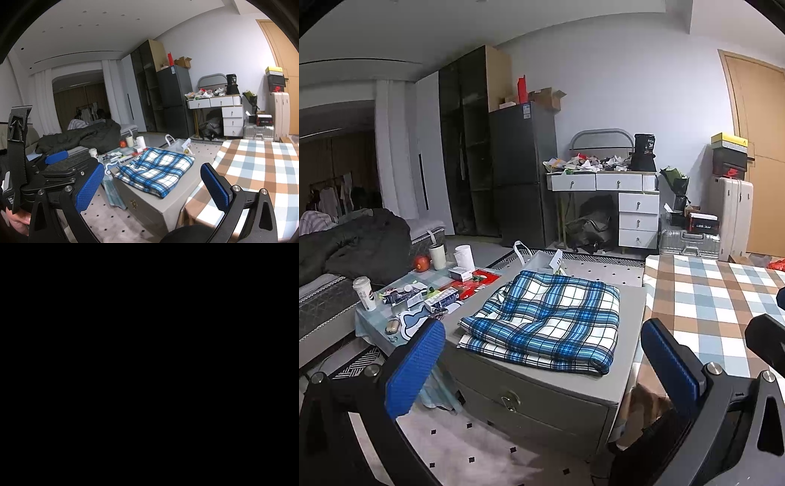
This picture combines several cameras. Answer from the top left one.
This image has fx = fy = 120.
measured distance the folded garment located at (x=157, y=170) to pixel (x=104, y=70) - 3.0 m
the chest located at (x=149, y=203) camera distance - 0.3 m
farther from camera (pixel (x=144, y=91) vs pixel (x=158, y=176)) - pixel (x=144, y=91)
the folded garment located at (x=157, y=170) distance from viewpoint - 0.4 m
